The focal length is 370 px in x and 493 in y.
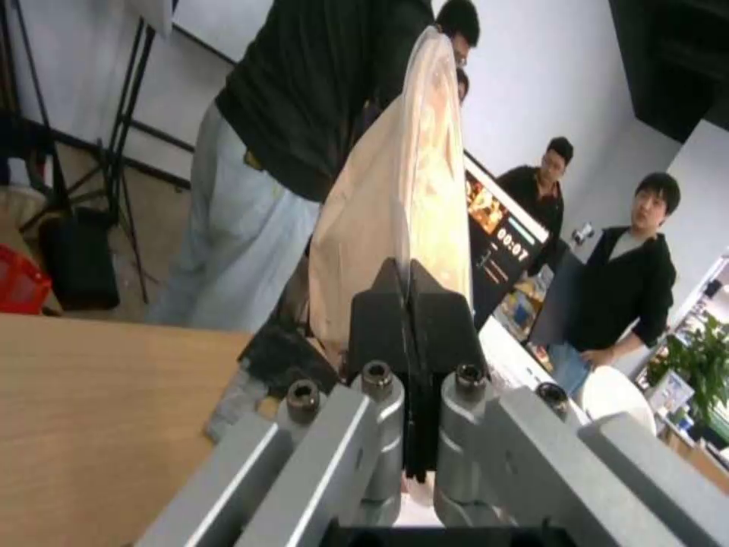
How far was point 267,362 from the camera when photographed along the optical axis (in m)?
0.659

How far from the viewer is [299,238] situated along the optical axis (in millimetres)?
960

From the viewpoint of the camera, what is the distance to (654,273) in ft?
5.954

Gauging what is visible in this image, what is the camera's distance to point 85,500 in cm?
36.3

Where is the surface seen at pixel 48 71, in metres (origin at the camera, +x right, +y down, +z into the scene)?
(-1.660, -0.800, 1.905)

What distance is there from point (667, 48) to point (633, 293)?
10.743 feet

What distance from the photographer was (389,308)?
12.7 centimetres

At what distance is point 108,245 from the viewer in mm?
1657

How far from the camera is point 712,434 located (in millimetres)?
3389

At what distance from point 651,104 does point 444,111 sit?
5619 mm

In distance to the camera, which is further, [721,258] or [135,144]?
[721,258]

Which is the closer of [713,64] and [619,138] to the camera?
[713,64]

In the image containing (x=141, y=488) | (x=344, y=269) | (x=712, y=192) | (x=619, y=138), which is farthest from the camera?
(x=619, y=138)

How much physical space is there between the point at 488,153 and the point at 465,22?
7.674ft

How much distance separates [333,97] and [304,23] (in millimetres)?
130

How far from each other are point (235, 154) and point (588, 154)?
15.432ft

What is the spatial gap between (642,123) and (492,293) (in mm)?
4772

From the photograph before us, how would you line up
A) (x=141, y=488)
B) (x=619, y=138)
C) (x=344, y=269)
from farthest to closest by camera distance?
(x=619, y=138) > (x=141, y=488) > (x=344, y=269)

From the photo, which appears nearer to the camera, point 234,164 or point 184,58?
point 234,164

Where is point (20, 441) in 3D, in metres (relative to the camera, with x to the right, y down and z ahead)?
(-0.347, 0.127, 0.364)

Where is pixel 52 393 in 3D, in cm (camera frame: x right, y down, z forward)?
(-35.5, 10.3, 41.2)

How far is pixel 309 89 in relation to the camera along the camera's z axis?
0.817m

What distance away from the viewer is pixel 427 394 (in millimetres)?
105
